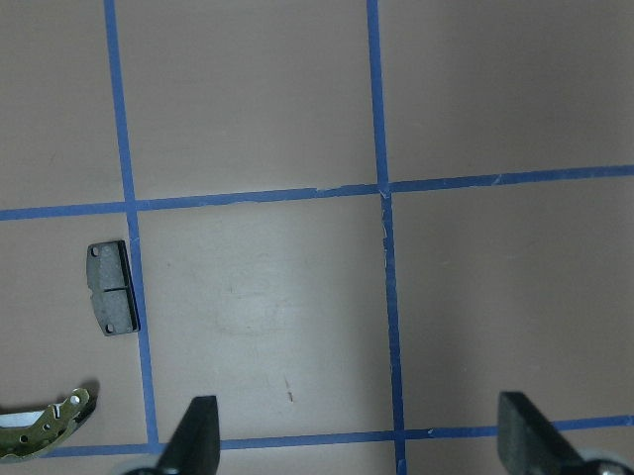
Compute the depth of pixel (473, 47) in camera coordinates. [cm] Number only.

41.8

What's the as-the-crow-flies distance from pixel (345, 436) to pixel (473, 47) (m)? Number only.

0.386

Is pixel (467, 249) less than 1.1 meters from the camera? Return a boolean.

true

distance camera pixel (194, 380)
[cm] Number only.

44.9

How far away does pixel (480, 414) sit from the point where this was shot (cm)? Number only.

44.4

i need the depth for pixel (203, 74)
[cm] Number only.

42.6

